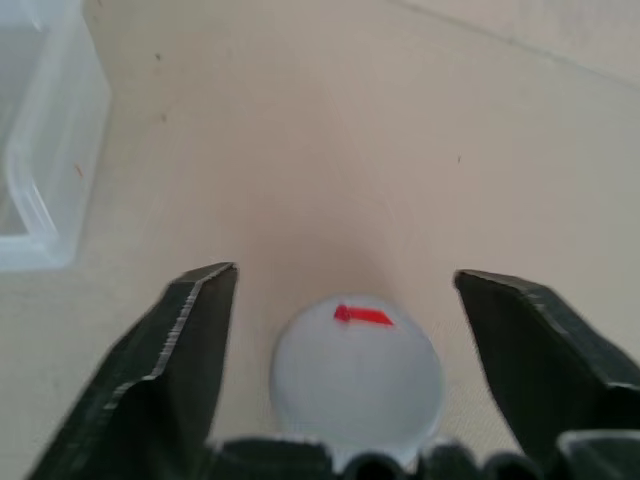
Of the lid at <357, 373> and the surface at <91, 283>, which has the smaller depth?
The lid at <357, 373>.

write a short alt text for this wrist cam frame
A round whitish object with a red mark sits between two dark gripper fingers on a pale surface.

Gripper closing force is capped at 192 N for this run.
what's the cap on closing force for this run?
192 N

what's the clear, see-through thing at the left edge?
A clear plastic container

Which is further off, the surface at <506, 399> or the surface at <143, 252>?
The surface at <143, 252>.

Depth check: is the surface at <201, 321> in front of the surface at <314, 331> from the camera's point of view?
Yes.

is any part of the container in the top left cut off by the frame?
Yes, it's only partly in view.

